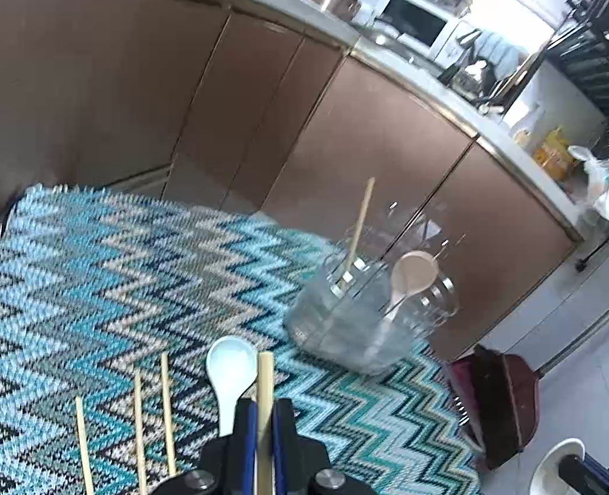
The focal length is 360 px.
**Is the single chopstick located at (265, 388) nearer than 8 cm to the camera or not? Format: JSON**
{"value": false}

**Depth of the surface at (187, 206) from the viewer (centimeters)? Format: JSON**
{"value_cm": 46.9}

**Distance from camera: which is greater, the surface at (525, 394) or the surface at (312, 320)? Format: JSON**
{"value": "surface at (525, 394)"}

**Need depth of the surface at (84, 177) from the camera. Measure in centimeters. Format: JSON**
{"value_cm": 44.8}

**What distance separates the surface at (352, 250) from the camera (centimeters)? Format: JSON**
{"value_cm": 36.1}

